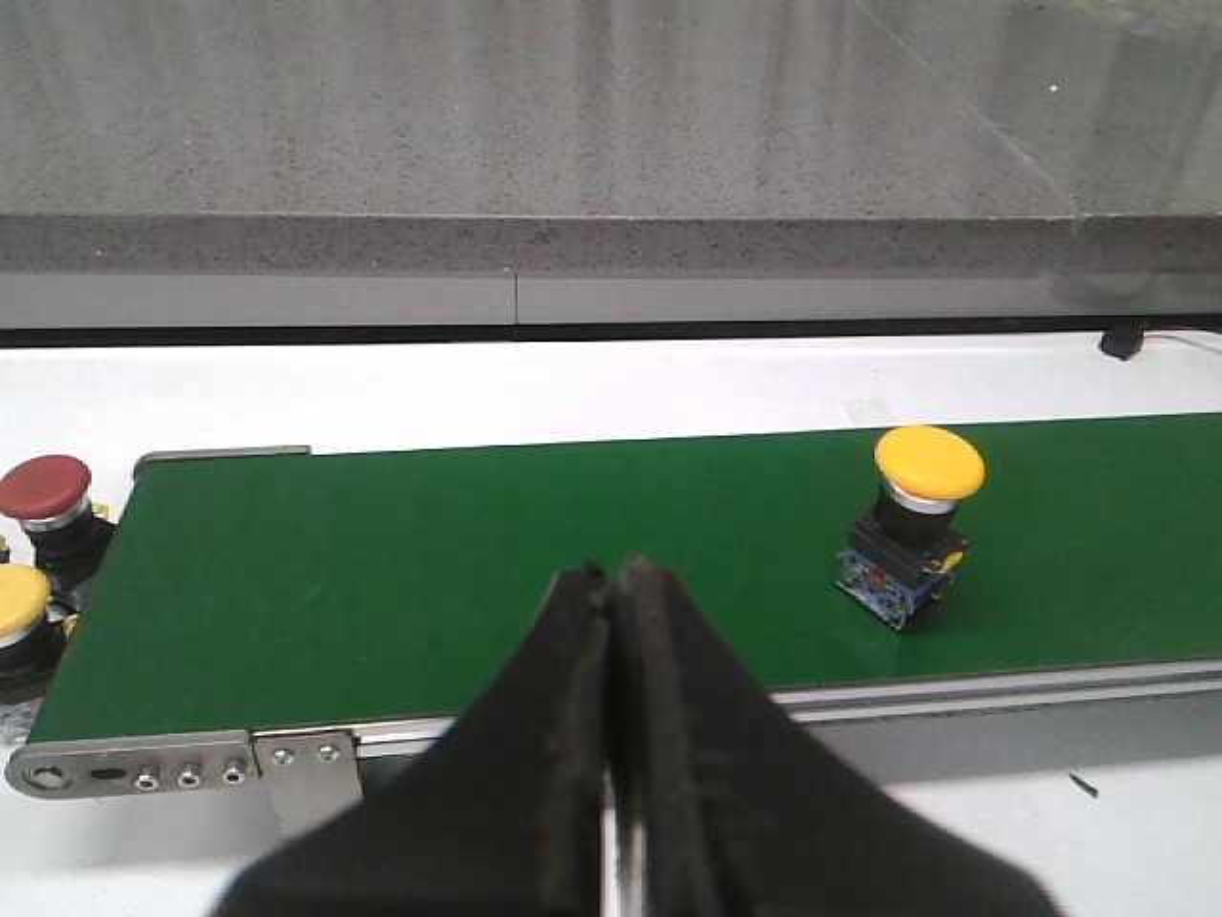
Operator: To tow the yellow button seen at <930, 463> further from the centre of the photo, which side of it should the rope be tied to, left or right? Format: JSON
Robot: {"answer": "right"}
Operator: To get the red button seen at <44, 486> sliding away from the yellow button seen at <930, 463>, which side of it do I hit, right or left, camera view? Format: JSON
Robot: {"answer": "right"}
